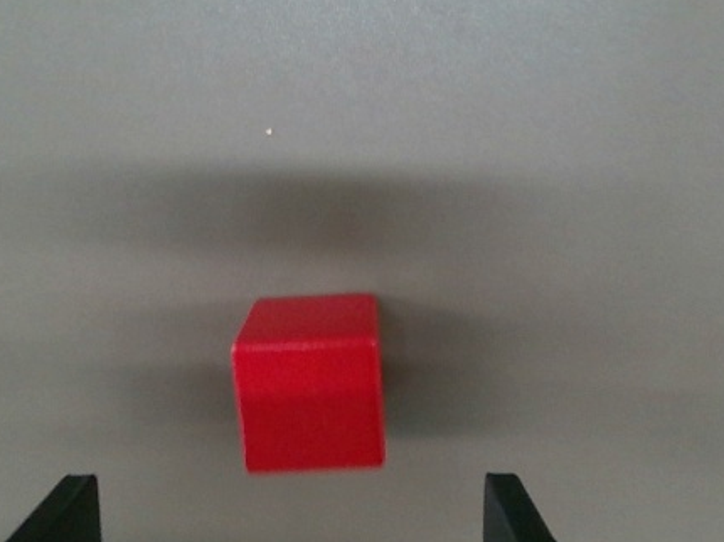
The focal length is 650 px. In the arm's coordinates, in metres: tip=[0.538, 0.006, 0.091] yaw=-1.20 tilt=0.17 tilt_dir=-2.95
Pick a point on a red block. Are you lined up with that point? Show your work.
Red block: at (303, 352)
Going straight down, the gripper lands at: (307, 384)
Error right in the image ≈ -0.001 m
Error up in the image ≈ 0.011 m
Image right, in the arm's axes = (cos(yaw), sin(yaw)) = (cos(-1.20), sin(-1.20)) = (0.362, -0.932)
Image up, in the arm's axes = (-sin(yaw), cos(yaw)) = (0.932, 0.362)
Move = error right × image right + error up × image up = -0.001 × (0.362, -0.932) + 0.011 × (0.932, 0.362) = (0.010, 0.005) m
Target = tip + move = (0.538, 0.006) + (0.010, 0.005) = (0.548, 0.011) m
Distance to move = √(0.010² + 0.005²) = 0.011 m
Lined up (within 0.02 m)? 0.011 < 0.02, so yes
